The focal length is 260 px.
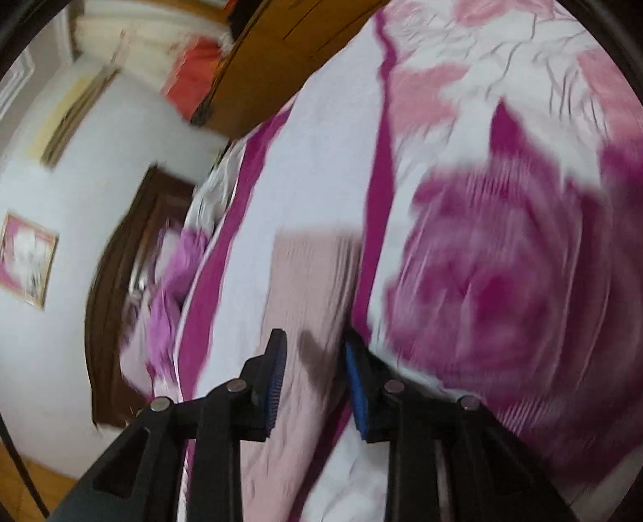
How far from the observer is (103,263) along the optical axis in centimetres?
127.0

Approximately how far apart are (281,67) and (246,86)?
0.950ft

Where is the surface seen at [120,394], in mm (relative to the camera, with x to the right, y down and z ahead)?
(-1449, 950, 1217)

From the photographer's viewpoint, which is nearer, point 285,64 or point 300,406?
point 300,406

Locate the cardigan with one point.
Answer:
(310, 279)

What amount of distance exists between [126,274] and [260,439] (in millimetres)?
1850

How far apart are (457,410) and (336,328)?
0.065 meters

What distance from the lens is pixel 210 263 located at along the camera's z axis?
0.356m

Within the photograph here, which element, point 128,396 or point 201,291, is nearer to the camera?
point 201,291

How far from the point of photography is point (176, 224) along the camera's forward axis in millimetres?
1509

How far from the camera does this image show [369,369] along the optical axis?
0.088 m

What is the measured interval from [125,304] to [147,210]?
2.223ft

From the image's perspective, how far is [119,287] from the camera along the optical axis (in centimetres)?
133.1

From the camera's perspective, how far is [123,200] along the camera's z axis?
4.537 feet

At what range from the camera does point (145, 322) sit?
127.4cm

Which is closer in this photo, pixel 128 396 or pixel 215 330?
pixel 215 330

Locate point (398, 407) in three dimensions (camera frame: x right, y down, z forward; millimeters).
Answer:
(24, 45, 66)

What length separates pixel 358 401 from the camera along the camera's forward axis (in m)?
0.077
